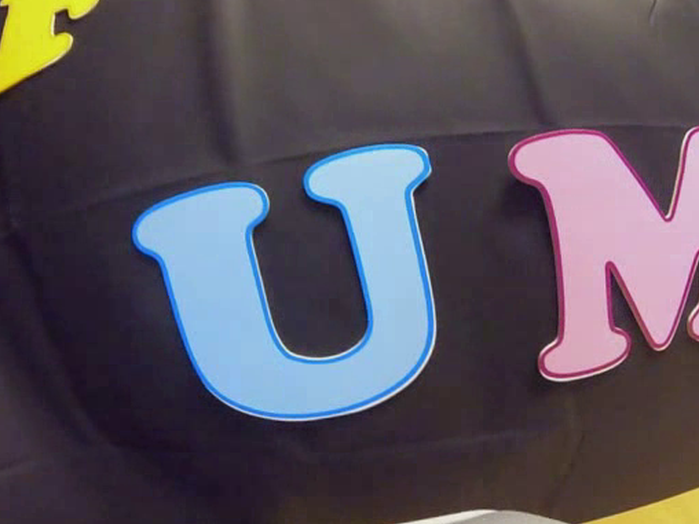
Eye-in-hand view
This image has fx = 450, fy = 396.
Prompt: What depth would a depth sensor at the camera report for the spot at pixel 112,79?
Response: The camera is 46.7 centimetres from the spot at pixel 112,79.

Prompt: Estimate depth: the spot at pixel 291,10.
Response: 47.0 centimetres or so.

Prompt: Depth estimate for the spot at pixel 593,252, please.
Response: 43.0 centimetres.

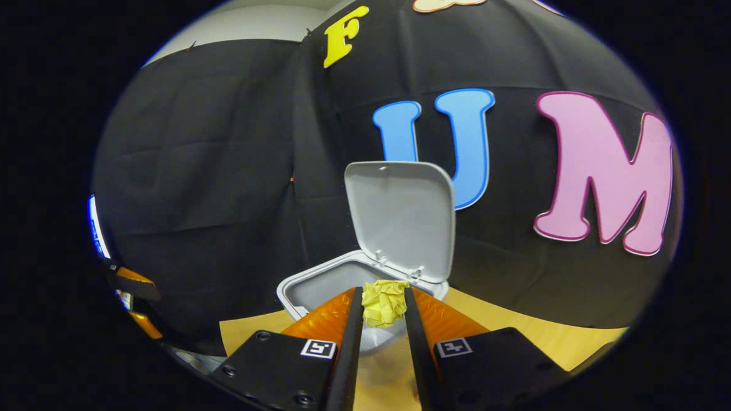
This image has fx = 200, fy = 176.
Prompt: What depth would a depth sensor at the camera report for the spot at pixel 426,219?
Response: The camera is 24.1 centimetres from the spot at pixel 426,219.

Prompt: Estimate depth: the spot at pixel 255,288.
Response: 81.6 centimetres or so.

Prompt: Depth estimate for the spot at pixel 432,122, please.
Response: 39.2 centimetres.

